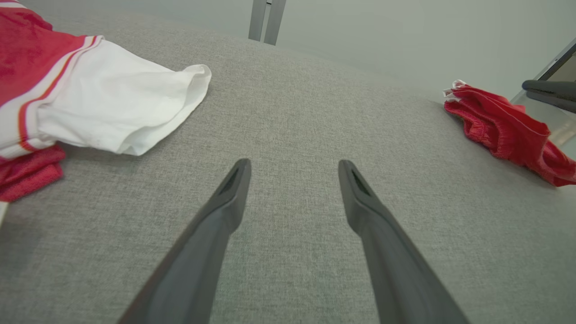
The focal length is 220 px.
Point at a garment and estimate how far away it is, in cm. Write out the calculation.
Pixel: (503, 128)
Endpoints: (500, 159), (524, 109)
Span in pixels = √((524 - 500)² + (159 - 109)²) = 55 px
True span ≈ 7.3 cm
Depth = focal length · true span / span in pixels = 220 · 7.3 / 55 = 29.2 cm
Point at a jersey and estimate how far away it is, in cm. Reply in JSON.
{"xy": [103, 99], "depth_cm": 16.7}
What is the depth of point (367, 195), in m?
0.08
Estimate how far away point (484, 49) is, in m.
0.68
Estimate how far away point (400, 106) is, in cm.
30.7
